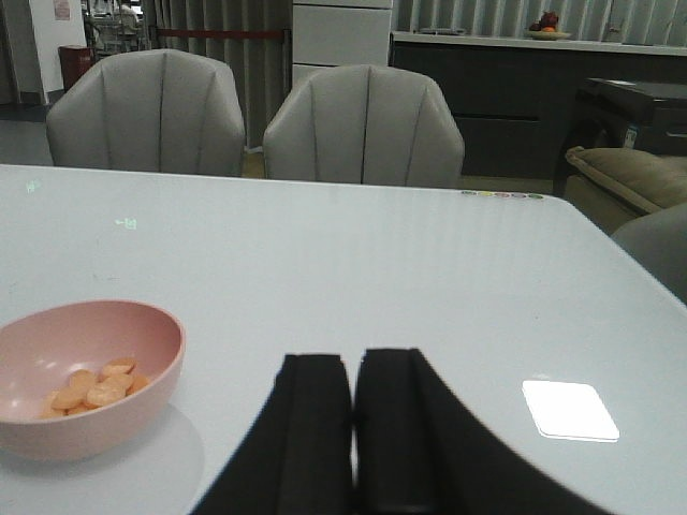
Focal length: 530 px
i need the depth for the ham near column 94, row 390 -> 0.369 m.
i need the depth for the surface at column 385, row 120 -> 1.320 m.
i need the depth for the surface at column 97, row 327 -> 0.404 m.
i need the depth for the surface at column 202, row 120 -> 1.335 m.
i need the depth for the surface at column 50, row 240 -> 0.644 m.
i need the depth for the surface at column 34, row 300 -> 0.513 m.
